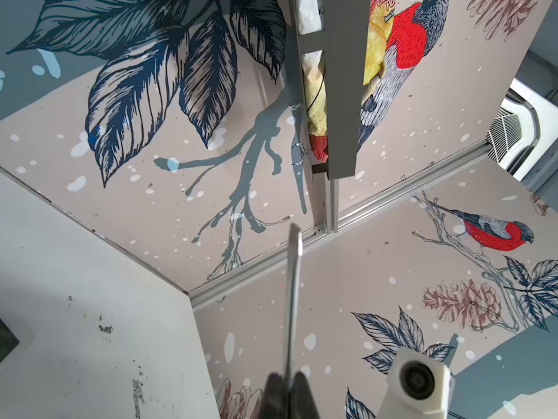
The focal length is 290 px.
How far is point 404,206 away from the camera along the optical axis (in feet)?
2.72

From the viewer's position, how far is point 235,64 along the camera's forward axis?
40.7 centimetres

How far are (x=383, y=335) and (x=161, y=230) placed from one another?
1.769 ft

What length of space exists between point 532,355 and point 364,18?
2.412 feet

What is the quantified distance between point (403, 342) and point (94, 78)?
28.61 inches

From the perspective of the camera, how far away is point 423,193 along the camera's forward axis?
839mm

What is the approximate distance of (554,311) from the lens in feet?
2.07

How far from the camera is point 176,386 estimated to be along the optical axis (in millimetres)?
485

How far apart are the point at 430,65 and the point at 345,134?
371mm

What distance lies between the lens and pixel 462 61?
1.956ft

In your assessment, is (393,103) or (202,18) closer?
(202,18)

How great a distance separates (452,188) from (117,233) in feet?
2.77

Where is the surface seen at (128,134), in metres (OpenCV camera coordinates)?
(-0.208, -0.096, 0.413)

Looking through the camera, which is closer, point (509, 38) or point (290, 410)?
point (290, 410)

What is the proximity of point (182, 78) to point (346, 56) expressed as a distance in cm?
23.2

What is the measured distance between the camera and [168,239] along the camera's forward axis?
604 mm

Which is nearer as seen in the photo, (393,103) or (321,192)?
(393,103)

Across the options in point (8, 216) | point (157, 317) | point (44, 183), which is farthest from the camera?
point (157, 317)

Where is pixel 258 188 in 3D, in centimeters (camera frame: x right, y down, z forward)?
(-4.1, -4.1, 61.5)

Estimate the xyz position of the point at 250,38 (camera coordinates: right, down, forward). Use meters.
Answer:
(-0.037, -0.209, 0.391)

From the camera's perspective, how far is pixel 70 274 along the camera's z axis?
36.1 cm

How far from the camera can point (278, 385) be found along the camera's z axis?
84 millimetres

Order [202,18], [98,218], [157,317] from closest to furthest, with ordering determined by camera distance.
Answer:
[202,18], [98,218], [157,317]
